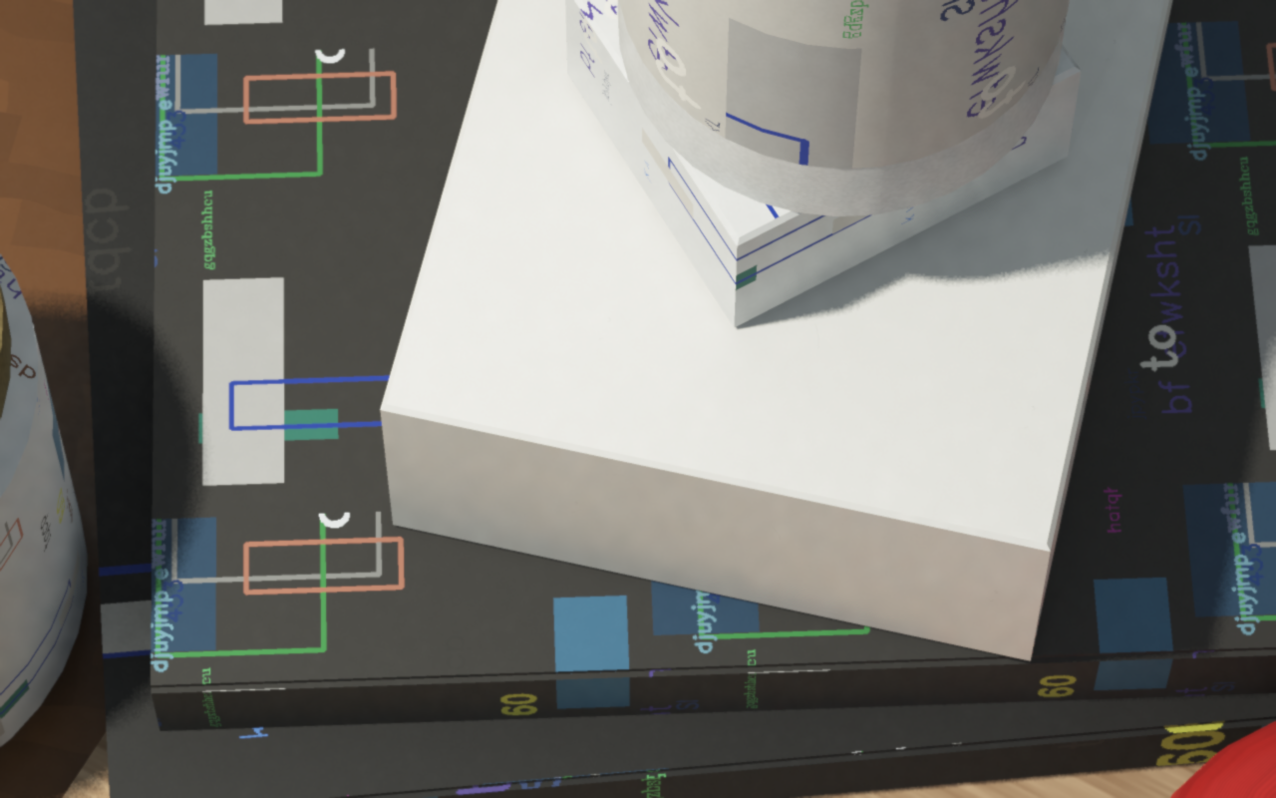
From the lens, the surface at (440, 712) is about 0.784 m away.
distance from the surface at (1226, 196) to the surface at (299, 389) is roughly 0.160 m
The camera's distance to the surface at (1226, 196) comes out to 0.812 m.
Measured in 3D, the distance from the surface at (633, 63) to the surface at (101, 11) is 0.152 m.
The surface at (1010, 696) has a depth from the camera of 0.787 m.
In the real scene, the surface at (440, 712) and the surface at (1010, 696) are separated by 0.093 m, point to point.
